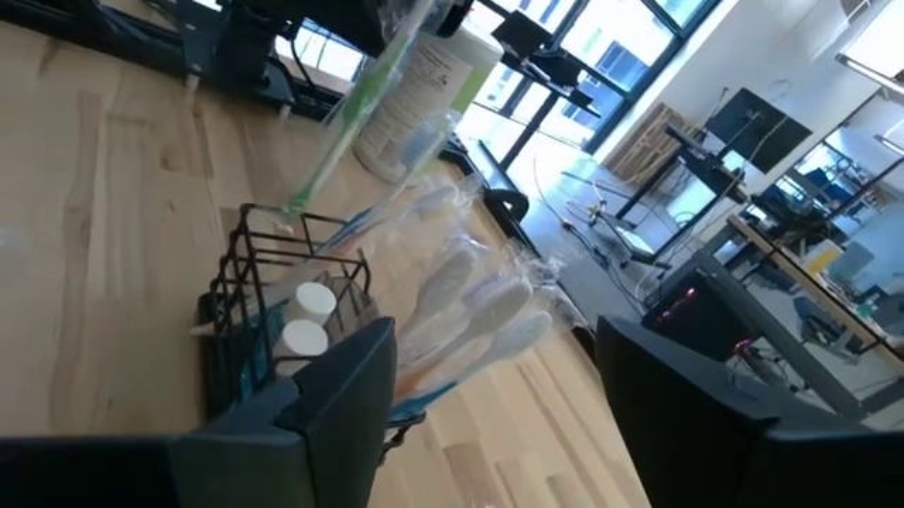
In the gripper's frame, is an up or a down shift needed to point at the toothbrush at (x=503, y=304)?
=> down
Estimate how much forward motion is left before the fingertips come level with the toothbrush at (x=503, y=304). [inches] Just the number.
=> 3.2
